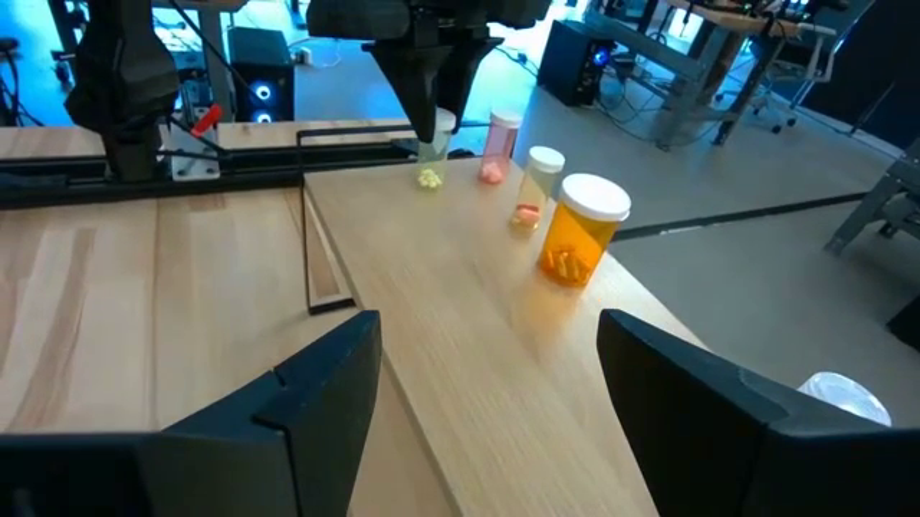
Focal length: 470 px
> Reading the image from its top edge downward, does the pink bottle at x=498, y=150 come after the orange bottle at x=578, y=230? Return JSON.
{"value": "no"}
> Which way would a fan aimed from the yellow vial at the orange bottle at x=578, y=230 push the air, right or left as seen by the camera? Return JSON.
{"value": "right"}
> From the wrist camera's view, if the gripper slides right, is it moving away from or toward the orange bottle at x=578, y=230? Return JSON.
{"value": "toward"}
